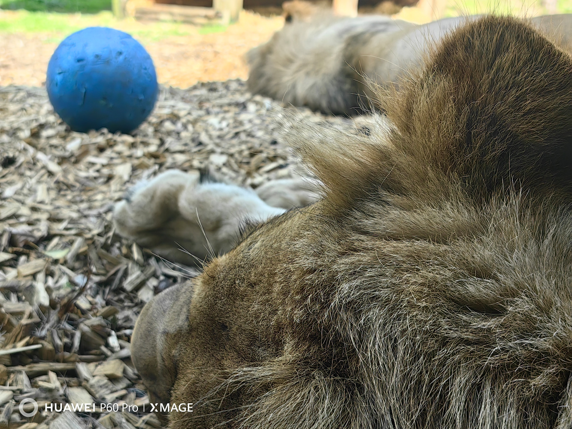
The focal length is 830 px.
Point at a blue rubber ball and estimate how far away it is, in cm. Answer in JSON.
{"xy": [101, 80], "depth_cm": 181.9}
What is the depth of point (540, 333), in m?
0.861
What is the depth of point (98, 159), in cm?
173.9
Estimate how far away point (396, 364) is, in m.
0.881
